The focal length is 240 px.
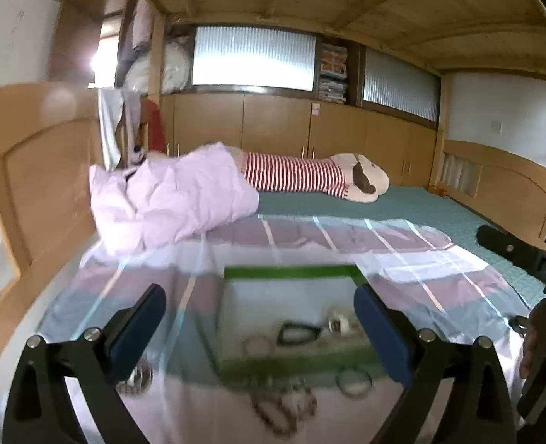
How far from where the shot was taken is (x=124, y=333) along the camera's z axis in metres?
0.07

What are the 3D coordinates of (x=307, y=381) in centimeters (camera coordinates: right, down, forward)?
(5.6, 24.0, 29.9)

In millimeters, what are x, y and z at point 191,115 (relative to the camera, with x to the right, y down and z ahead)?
(-430, -569, 1132)

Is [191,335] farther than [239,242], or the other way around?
[239,242]

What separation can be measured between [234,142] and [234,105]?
205mm

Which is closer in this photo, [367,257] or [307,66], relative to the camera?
[367,257]

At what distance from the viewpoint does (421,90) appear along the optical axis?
4.205 ft

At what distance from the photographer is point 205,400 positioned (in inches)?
9.85

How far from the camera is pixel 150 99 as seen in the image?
1.00 meters

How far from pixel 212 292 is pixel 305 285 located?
0.19 meters

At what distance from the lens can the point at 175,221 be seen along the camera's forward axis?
0.60m

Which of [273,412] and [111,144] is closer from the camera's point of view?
[273,412]

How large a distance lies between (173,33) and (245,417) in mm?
1583

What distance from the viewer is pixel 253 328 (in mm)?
391

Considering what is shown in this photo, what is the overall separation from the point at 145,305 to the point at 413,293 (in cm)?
58.6

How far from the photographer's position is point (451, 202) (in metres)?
1.26

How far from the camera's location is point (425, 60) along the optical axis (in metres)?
1.09
